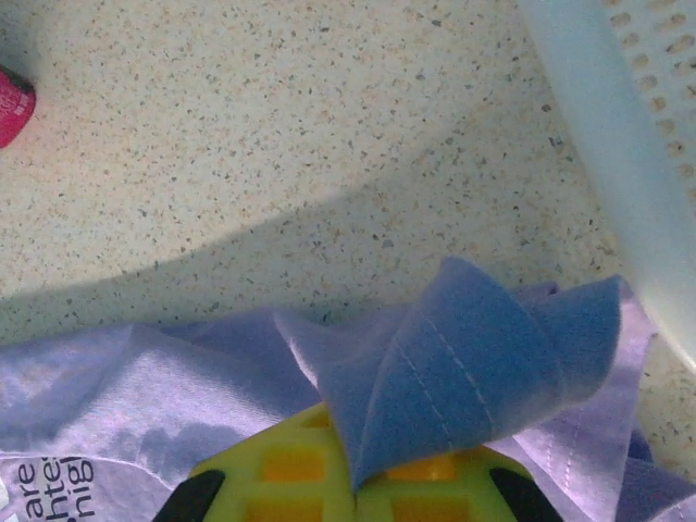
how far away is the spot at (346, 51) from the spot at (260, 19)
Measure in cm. Around 5.7 centimeters.
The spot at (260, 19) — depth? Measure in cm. Around 23.2 centimeters.
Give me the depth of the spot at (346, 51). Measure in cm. Around 21.4 centimeters.
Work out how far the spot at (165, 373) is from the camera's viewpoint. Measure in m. Around 0.209 meters.
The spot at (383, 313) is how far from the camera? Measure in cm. Around 19.9 centimeters.
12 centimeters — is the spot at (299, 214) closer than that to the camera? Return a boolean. False
